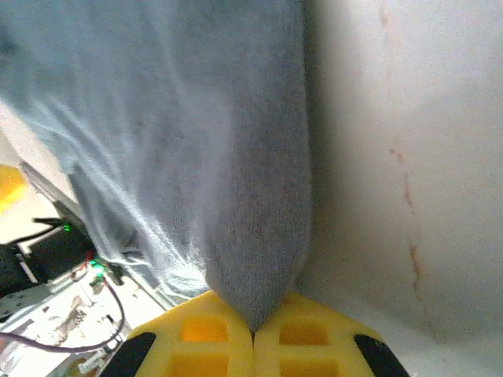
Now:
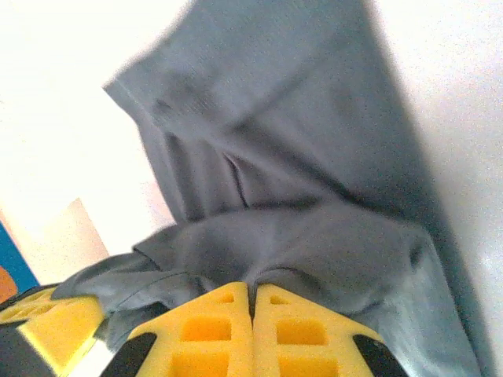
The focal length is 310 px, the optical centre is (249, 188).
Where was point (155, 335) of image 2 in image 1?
on the gripper
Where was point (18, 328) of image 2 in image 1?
out of view
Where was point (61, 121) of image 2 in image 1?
out of view
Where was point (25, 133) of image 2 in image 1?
out of view
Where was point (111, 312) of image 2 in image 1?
out of view
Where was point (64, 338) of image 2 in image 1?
out of view
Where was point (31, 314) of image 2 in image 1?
out of view
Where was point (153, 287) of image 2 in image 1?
out of view
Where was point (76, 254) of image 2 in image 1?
out of view
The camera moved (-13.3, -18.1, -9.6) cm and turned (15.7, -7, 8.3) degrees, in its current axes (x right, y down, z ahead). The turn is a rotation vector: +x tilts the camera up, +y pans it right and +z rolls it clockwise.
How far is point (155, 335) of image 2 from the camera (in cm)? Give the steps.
Same point in image 1: it moves with the camera, so can't triangulate
Depth by eye ≈ 6.3 cm
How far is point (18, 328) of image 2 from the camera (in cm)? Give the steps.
Same point in image 1: out of view, so can't triangulate
Depth by eye ≈ 16.3 cm
